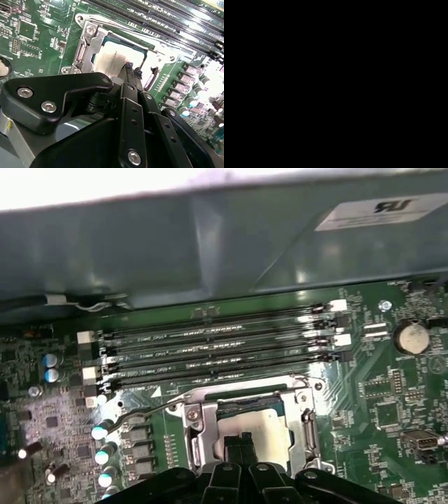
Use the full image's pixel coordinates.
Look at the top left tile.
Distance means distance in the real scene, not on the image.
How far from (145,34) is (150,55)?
0.020m

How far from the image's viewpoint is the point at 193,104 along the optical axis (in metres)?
0.175

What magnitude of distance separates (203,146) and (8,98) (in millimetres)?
103

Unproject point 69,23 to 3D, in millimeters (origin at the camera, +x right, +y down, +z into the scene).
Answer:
(-39, -56, 155)

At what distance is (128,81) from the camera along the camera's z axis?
0.445 feet

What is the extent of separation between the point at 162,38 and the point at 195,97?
78 millimetres

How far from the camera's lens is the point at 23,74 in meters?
0.185

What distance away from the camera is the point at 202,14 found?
0.461ft

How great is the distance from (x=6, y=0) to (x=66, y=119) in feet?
0.404

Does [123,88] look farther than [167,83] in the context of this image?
No

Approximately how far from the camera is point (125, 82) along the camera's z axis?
125 millimetres

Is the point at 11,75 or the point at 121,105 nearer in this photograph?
the point at 121,105

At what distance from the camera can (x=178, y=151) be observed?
0.075 meters

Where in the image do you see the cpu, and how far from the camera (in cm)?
(109, 60), 16.1 cm

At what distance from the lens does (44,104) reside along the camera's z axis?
71mm

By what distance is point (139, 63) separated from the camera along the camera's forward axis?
0.524 feet

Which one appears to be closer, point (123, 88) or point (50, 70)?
point (123, 88)

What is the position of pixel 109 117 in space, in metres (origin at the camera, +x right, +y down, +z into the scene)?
(-0.001, 0.018, 0.088)
